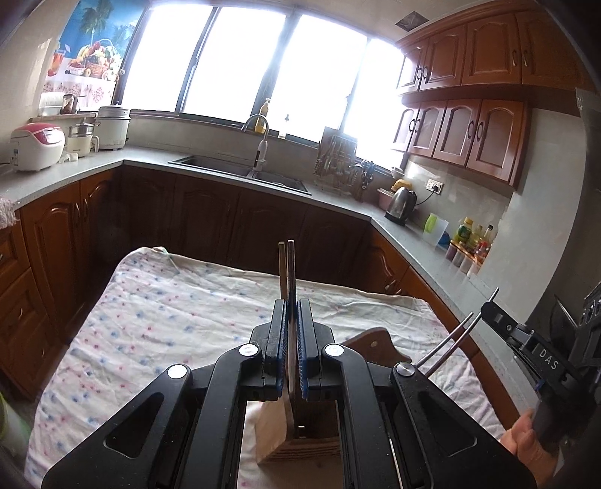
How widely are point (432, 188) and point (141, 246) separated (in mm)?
2010

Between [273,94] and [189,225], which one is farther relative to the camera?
[273,94]

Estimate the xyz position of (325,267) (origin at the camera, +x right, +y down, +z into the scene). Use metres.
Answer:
(0.211, 0.121, 1.351)

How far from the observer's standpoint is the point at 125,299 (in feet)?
1.06

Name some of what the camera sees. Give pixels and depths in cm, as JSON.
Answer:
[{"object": "table", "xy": [157, 312], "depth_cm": 33.0}, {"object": "light wooden slotted utensil block", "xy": [297, 440], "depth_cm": 12.9}]

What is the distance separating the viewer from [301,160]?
1.59 metres

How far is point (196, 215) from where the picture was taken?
3.791ft

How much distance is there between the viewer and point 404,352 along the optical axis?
406 mm

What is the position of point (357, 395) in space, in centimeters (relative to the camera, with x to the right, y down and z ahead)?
(2.0, 4.3, 5.5)

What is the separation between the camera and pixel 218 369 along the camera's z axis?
0.07m

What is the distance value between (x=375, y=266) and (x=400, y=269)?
0.637 feet

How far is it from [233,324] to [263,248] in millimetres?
915

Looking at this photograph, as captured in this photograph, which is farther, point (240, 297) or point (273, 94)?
point (273, 94)

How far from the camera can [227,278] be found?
46.3cm

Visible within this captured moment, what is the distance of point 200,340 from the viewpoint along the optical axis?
315 mm

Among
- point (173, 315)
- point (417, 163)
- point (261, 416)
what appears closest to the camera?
point (261, 416)

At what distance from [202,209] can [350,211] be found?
783 millimetres

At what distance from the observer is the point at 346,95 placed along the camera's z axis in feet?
5.13
